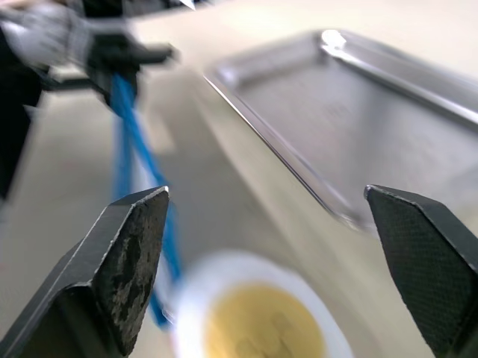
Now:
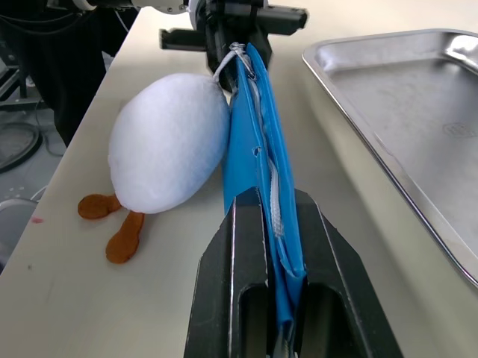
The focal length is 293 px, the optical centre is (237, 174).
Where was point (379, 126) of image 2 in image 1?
[274, 121]
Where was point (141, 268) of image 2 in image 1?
hidden
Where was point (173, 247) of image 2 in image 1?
hidden
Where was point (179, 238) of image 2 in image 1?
hidden
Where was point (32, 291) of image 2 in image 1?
out of view
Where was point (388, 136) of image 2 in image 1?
[282, 127]
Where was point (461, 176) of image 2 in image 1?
[338, 145]
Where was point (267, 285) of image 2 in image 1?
on the gripper
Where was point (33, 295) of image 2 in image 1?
out of view
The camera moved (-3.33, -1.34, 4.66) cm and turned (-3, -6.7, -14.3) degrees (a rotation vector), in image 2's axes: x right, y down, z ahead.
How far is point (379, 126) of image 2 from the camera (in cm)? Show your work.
Match in image 1: (274, 121)
Lens distortion: small
Without the rotation = (274, 121) rotated by (3, 6.7, 14.3) degrees = (324, 119)
Disparity in x = 324 - 379 = -55 px
Pixels from centre = 324 - 237 = 87 px
Depth = (focal length * move right - pixels from centre * move ahead) / disparity = (293 * (-3.33) - 87 * 4.66) / (-55) = (-975.69 - 405.42) / (-55) = -1381.11 / (-55) = 25.1 cm
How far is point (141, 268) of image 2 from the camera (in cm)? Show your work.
Match in image 1: hidden, so can't triangulate
Estimated depth ≈ 16.5 cm
